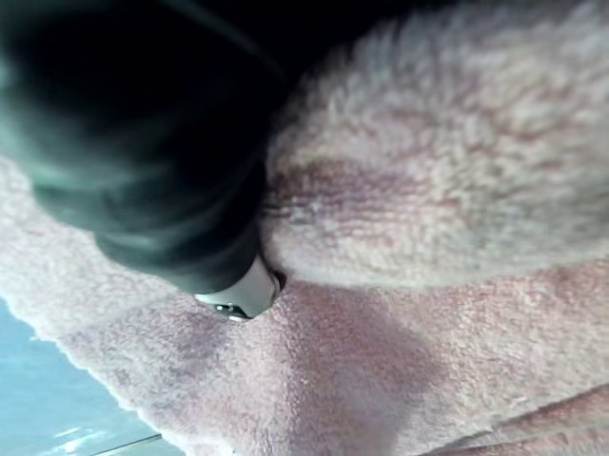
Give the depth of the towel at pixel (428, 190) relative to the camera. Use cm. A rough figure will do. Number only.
8

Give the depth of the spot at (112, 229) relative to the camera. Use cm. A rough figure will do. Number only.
7

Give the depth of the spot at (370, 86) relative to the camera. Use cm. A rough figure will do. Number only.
7

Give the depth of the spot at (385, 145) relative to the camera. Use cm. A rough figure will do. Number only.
7

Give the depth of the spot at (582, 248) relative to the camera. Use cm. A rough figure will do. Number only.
9

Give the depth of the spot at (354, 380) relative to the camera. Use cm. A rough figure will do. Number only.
13

